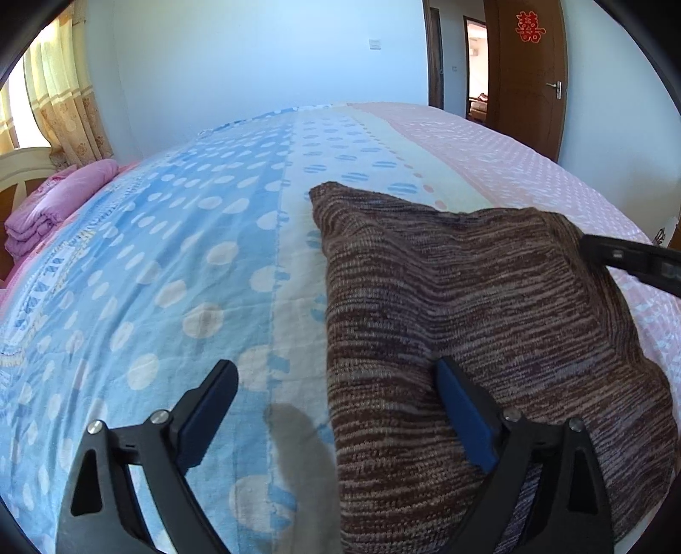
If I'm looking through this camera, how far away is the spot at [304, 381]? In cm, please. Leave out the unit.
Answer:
12.0
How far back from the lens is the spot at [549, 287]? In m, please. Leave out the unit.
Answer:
0.117
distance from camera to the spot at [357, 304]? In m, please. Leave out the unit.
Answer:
0.105
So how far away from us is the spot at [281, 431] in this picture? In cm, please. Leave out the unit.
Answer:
10.3
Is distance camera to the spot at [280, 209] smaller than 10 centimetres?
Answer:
No.
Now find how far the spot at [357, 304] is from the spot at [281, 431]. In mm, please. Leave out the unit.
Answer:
66
